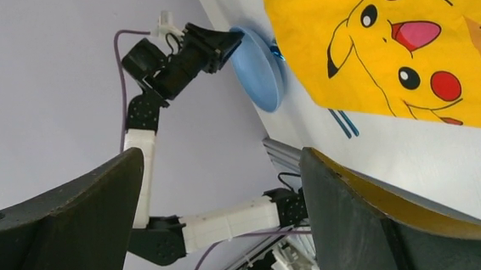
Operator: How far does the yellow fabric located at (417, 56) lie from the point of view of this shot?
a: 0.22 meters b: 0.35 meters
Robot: b
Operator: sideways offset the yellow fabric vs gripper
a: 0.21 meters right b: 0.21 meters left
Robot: a
